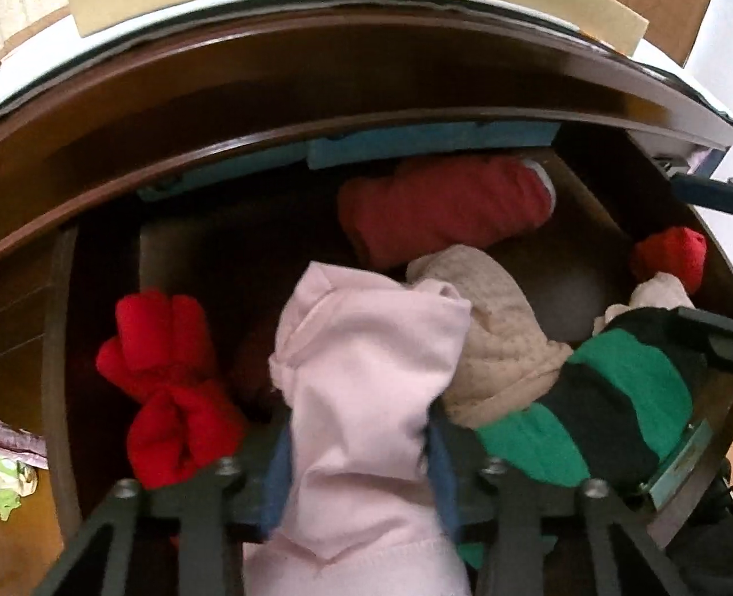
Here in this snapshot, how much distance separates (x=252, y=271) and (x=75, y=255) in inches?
4.28

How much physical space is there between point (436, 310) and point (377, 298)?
1.8cm

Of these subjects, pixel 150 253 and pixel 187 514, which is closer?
pixel 187 514

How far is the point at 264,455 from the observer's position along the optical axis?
84 millimetres

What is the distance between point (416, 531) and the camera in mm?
78

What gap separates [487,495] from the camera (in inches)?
2.66

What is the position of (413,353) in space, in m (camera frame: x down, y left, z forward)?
(0.017, -0.014, 0.104)

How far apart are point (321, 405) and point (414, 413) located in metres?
0.027

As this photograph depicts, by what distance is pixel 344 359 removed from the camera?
103mm

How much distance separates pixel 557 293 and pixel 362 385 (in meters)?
0.184

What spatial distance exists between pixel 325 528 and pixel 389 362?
0.052 m

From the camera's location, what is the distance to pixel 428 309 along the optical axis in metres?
0.105

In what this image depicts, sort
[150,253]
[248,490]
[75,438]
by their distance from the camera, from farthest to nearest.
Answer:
[150,253] → [75,438] → [248,490]

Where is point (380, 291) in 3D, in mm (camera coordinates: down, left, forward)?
(-2, -4, 108)

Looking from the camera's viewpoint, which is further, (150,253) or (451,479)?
(150,253)

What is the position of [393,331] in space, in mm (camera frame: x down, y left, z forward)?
(10, -8, 103)

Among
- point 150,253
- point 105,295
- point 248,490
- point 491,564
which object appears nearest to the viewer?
point 491,564

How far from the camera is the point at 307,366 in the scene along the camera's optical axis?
0.344ft

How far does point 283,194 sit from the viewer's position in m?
0.232

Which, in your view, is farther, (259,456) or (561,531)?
(259,456)

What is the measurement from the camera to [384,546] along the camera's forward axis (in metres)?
0.075

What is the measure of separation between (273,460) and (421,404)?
45 millimetres

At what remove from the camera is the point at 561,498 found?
64 millimetres
